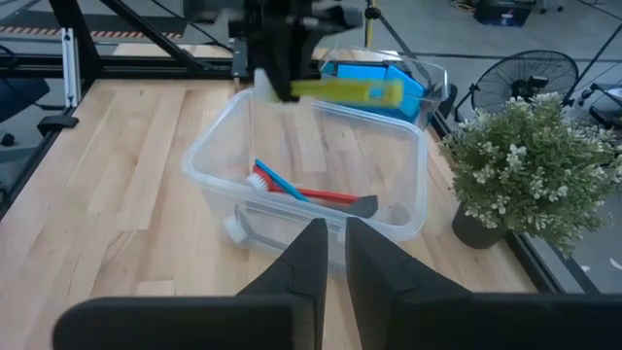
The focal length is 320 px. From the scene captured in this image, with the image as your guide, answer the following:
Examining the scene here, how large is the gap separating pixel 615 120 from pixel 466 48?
149.8 centimetres

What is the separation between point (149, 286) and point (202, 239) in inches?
3.35

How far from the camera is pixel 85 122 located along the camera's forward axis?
585 millimetres

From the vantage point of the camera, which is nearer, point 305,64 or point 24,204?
point 305,64

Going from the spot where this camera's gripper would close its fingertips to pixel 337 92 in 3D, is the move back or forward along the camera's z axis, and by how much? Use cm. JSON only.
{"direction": "forward", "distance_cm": 16.7}

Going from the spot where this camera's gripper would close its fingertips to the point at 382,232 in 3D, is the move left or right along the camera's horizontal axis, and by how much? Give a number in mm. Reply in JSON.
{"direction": "right", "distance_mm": 57}

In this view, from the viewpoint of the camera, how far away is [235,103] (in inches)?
16.09

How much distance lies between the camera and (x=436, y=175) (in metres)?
0.566

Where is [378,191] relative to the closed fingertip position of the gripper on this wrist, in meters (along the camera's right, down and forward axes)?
(0.107, 0.005, 0.417)

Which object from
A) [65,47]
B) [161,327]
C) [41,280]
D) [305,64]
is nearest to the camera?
[161,327]

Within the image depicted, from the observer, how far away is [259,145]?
57.8cm

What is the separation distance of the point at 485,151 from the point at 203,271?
1.234ft

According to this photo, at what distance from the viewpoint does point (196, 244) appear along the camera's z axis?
0.427 m

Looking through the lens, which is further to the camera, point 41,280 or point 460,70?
point 460,70

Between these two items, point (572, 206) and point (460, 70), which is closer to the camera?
point (572, 206)

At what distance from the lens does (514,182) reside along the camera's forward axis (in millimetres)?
340

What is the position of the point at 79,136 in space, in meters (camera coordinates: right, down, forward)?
(-0.410, -0.072, 0.556)

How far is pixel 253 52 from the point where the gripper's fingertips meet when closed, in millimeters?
262

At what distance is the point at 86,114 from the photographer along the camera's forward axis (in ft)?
1.973

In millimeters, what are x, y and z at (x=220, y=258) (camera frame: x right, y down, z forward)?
(-117, 108, 416)

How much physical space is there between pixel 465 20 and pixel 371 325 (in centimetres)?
462.6

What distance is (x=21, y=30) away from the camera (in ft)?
8.721

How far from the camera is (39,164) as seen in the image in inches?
19.81

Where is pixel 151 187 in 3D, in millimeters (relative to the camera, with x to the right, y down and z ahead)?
(-246, 16, 489)

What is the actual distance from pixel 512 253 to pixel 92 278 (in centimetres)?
57.4

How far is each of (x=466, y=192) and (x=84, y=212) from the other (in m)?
0.517

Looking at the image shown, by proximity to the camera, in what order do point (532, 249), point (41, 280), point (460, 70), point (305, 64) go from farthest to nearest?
point (460, 70) > point (532, 249) > point (41, 280) > point (305, 64)
